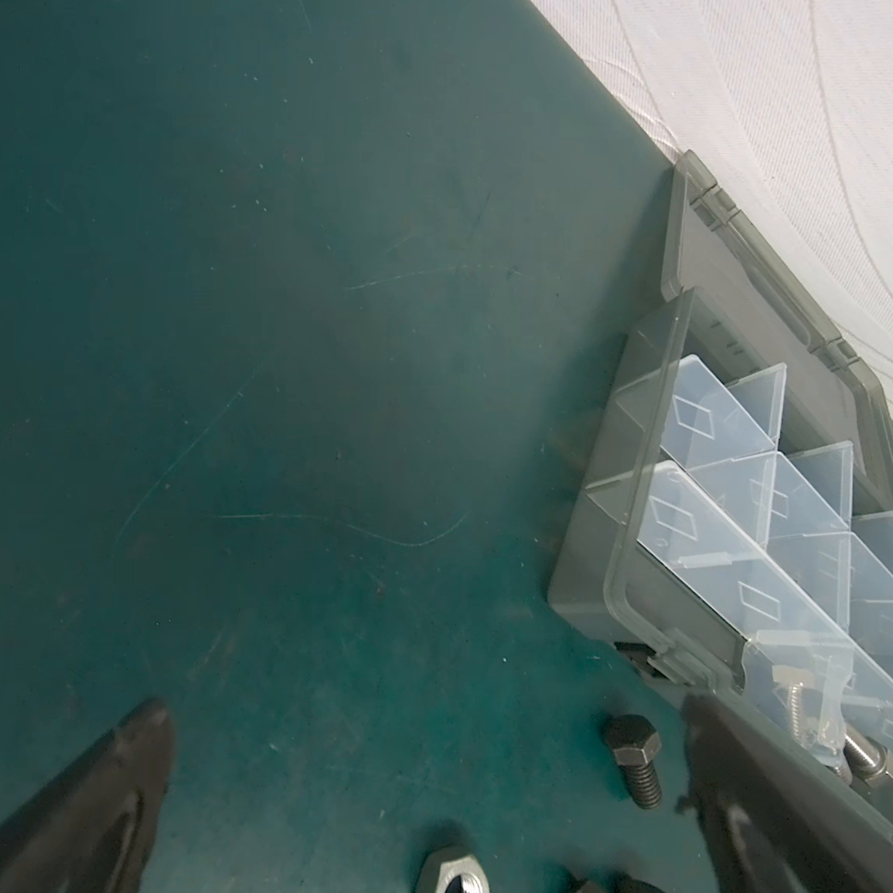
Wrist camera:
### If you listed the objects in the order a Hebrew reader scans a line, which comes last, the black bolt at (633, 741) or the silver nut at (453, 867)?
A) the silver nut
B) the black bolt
A

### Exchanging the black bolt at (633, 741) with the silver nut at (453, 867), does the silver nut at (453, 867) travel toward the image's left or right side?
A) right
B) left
A

